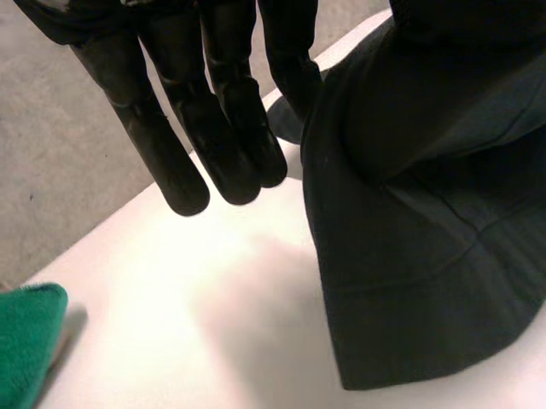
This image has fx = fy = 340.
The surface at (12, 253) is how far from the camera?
Estimated at 527mm.

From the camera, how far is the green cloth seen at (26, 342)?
Around 270mm.

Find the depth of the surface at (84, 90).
Close to 538mm.

